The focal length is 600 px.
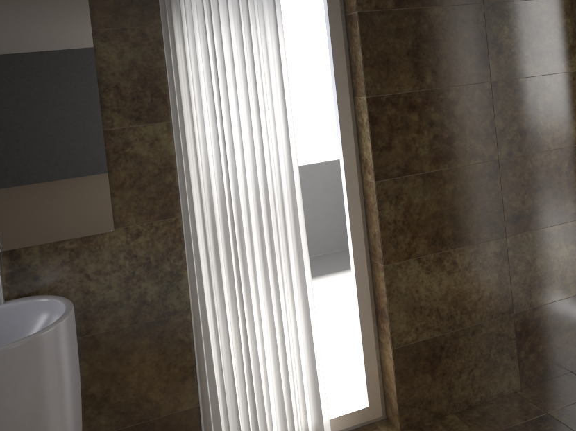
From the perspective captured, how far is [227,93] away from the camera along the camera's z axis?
222 centimetres

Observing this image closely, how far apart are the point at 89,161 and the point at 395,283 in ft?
4.42

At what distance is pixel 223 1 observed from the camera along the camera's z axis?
2.15 metres

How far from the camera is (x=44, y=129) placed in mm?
2057

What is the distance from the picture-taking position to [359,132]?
8.43 ft

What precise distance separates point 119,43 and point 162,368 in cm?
120

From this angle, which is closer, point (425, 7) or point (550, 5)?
point (425, 7)

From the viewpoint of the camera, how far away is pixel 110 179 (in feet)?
7.13

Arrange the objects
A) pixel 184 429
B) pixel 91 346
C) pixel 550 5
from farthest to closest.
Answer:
pixel 550 5
pixel 184 429
pixel 91 346

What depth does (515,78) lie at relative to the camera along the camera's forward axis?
269 centimetres

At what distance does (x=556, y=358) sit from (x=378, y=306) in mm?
962

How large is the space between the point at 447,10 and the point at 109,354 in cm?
192

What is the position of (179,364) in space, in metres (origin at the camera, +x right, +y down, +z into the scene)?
(-0.40, 0.54, 2.39)

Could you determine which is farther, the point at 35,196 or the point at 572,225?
the point at 572,225

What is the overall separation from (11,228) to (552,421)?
7.47ft

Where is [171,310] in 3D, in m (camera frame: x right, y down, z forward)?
(-0.43, 0.34, 2.34)

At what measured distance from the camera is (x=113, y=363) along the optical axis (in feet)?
7.56

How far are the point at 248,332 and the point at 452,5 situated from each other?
1.61 m

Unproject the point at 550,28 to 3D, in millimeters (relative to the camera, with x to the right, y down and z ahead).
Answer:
(1245, -870, 2705)

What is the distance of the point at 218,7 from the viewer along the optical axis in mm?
2148

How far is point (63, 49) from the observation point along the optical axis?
2.02 metres

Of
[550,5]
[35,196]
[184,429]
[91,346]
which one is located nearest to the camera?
[35,196]

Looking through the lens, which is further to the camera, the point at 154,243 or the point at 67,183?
the point at 154,243
